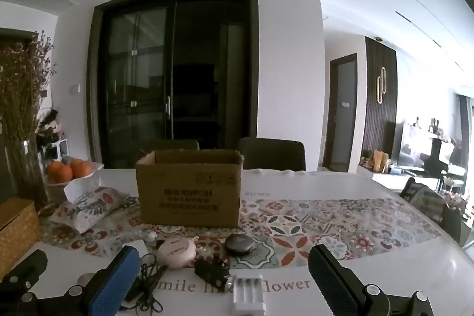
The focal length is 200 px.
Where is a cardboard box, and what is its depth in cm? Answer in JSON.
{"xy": [186, 188], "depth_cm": 42.2}
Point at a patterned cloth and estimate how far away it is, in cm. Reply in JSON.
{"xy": [355, 228], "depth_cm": 44.7}
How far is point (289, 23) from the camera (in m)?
1.231
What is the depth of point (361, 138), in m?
2.350
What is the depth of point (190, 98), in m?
1.664
